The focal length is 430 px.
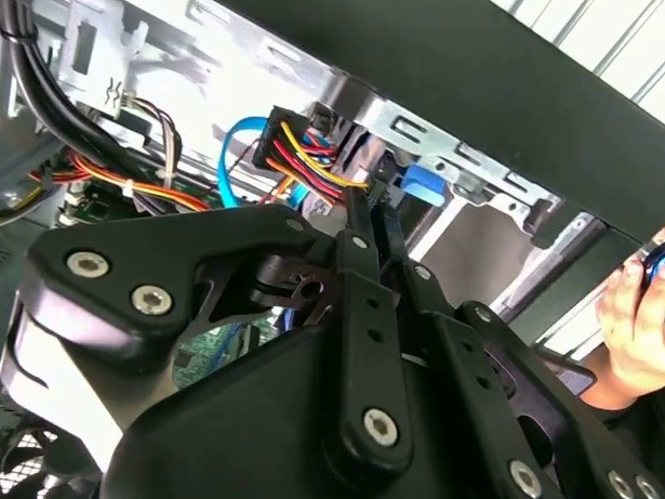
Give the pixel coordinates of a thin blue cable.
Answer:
(224, 170)

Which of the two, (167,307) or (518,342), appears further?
(518,342)

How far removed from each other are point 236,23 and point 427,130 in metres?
0.066

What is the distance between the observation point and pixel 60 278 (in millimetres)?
65

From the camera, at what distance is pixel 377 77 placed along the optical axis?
12.5 cm

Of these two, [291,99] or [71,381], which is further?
[291,99]

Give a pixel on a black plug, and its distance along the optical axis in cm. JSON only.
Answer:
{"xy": [273, 136], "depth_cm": 16.7}

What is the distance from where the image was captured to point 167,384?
7.2 cm

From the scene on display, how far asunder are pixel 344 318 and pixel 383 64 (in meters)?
0.078

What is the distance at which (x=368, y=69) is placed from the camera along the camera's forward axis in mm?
124

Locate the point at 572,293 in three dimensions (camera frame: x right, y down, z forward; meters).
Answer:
(0.098, 0.018, 0.174)

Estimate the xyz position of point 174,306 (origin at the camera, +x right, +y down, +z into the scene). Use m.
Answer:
(-0.026, 0.010, 0.071)

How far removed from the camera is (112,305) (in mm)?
66

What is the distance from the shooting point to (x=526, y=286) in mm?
178

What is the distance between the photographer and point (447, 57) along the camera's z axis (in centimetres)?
12.2

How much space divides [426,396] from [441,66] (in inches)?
3.62

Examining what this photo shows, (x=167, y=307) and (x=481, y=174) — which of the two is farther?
(x=481, y=174)

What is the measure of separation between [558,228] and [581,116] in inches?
1.80

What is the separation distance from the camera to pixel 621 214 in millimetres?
153
